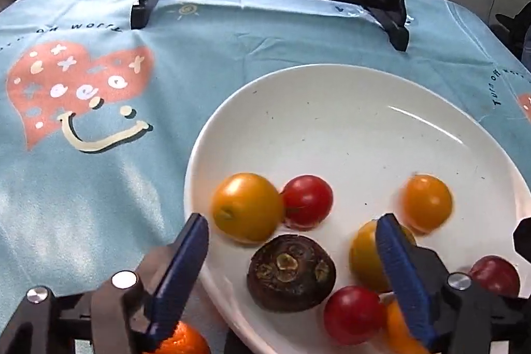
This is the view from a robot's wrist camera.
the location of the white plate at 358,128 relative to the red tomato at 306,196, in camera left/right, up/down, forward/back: 1.8 inches to the right, 1.5 inches up and 3.3 inches forward
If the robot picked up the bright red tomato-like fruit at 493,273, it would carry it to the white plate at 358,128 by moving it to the left in the frame.
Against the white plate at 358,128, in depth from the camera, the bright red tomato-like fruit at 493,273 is closer.
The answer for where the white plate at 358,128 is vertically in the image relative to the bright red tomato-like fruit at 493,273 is up.
